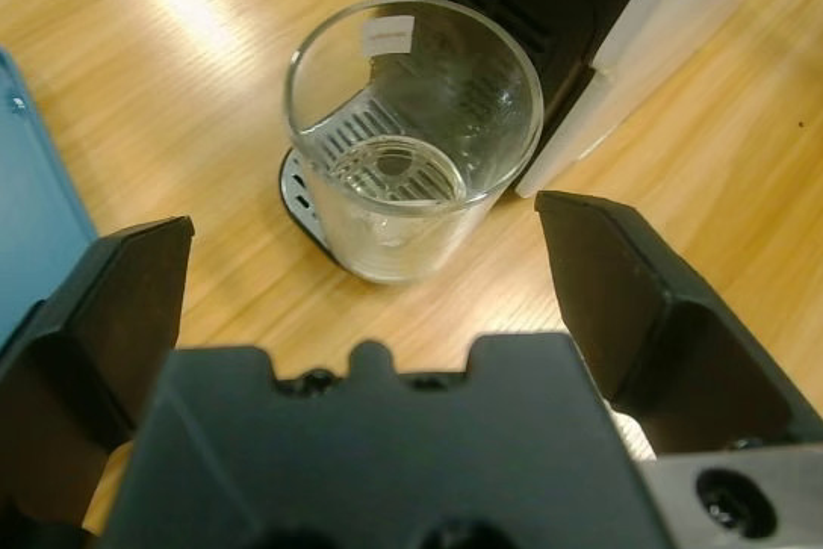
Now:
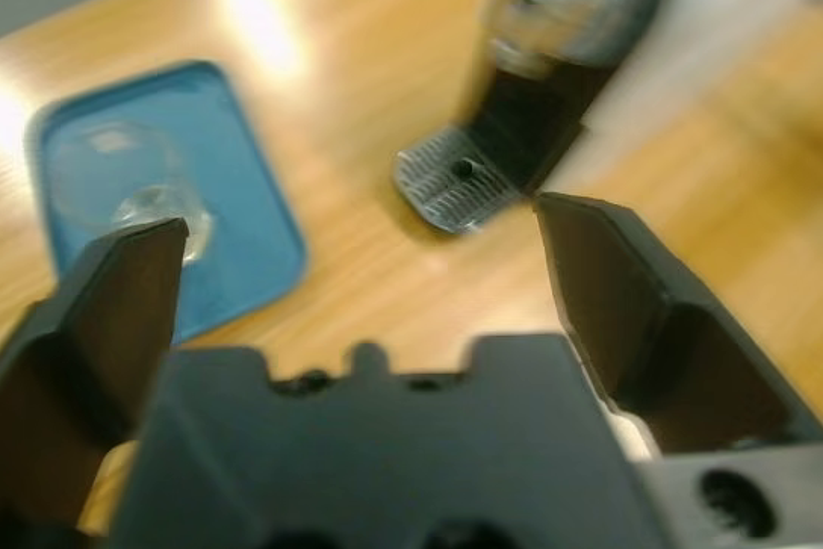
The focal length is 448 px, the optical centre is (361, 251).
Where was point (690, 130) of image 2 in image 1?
[714, 63]
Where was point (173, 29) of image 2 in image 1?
out of view
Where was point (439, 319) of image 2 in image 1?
hidden
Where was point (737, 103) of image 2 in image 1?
[770, 18]
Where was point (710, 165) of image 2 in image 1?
[750, 111]
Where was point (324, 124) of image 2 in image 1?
[172, 114]
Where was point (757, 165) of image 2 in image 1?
[812, 104]
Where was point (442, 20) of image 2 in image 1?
out of view
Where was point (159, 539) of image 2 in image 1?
on the gripper
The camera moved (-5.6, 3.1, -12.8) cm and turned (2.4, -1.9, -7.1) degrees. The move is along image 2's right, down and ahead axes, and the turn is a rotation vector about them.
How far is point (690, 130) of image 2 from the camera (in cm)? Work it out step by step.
In image 1: (714, 63)
Lens distortion: small
Without the rotation = (714, 63) rotated by (-2.4, 1.9, 7.1) degrees = (753, 126)
Disparity in x = 753 − 690 = 63 px
Pixels from centre = 753 − 361 = 392 px
Depth = (focal length × move right − pixels from centre × move ahead) / disparity = (448 × (-5.6) − 392 × (-12.8)) / 63 = (-2508.8 − (-5017.6)) / 63 = 2508.8 / 63 = 39.8 cm
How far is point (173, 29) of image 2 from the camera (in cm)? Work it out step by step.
In image 1: out of view, so can't triangulate
Depth by eye ≈ 42.2 cm
